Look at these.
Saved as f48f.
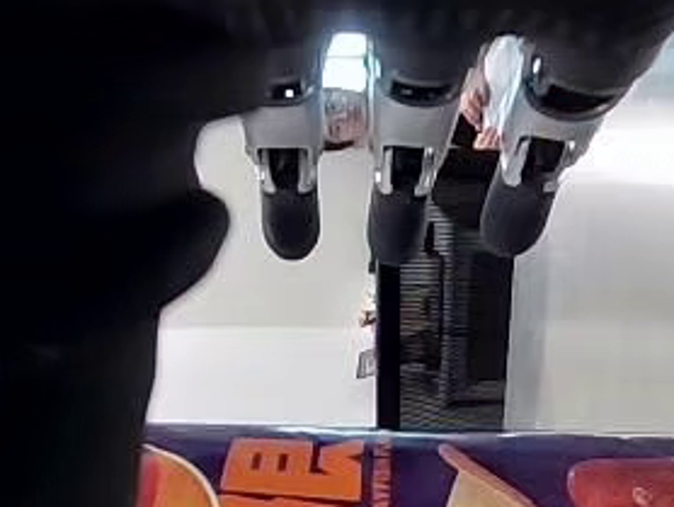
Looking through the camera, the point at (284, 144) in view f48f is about 0.174 m away.
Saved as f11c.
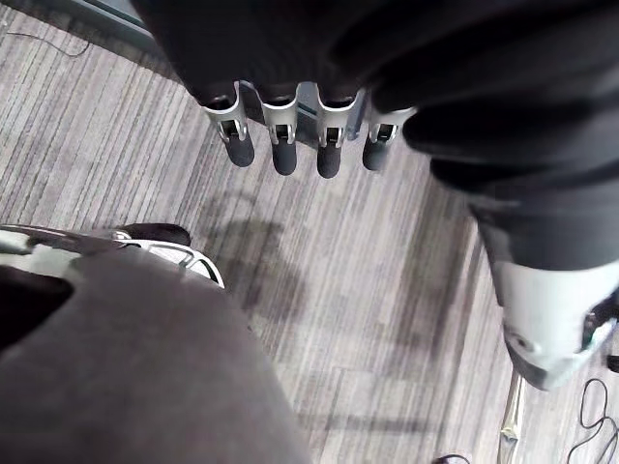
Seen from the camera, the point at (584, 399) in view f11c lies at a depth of 0.931 m.
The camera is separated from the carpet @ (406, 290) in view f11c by 0.706 m.
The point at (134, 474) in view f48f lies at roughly 0.066 m from the camera.
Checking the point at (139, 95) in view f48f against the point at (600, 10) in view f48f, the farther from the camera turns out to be the point at (600, 10) in view f48f.
